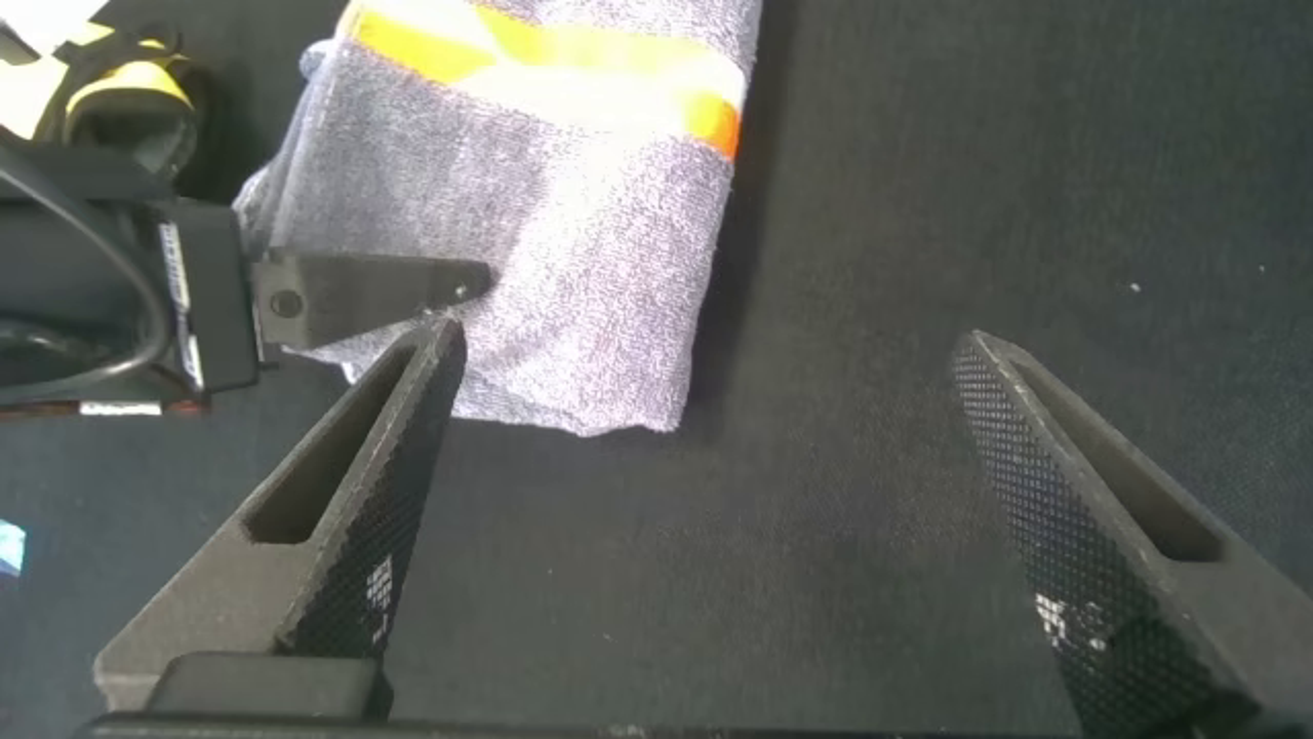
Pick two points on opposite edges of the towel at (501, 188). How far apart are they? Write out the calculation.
True span ≈ 15.7 cm
Endpoints: (281, 147), (716, 228)
Apparent span = √((716 − 281)² + (228 − 147)²) = 442 px
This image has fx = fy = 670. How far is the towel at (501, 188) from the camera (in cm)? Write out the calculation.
Depth = focal length × true span / apparent span = 670 × 15.7 / 442 = 23.8 cm
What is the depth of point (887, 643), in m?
0.250
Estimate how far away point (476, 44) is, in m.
0.253
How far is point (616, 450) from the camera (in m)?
0.269
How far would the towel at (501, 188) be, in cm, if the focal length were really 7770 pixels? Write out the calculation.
Depth = focal length × true span / apparent span = 7770 × 15.7 / 442 = 276.0 cm
